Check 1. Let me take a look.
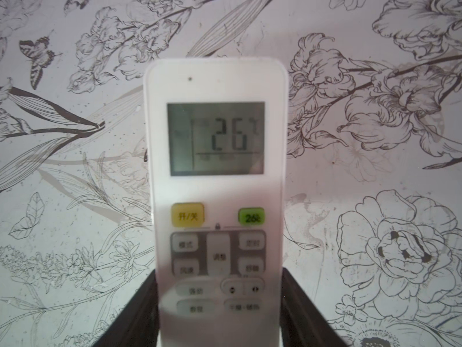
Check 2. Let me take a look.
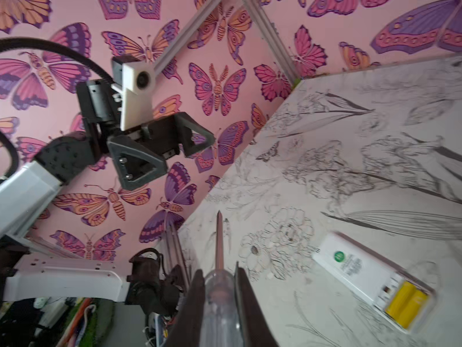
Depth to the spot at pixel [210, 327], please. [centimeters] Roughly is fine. The spot at pixel [210, 327] sits about 6 centimetres away.
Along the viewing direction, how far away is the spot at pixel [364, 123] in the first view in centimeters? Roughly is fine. Its depth is about 21 centimetres.
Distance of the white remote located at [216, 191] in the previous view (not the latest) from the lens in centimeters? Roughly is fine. Approximately 8 centimetres.
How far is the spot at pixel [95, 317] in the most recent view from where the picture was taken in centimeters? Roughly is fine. 66 centimetres, roughly.
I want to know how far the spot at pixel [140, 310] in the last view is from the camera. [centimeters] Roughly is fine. The depth is 57 centimetres.
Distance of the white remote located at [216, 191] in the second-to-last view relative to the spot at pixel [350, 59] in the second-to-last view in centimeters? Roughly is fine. About 23 centimetres.
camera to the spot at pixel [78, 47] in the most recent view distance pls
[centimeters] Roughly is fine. Maybe 51 centimetres.
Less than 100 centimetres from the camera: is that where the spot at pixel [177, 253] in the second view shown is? Yes.
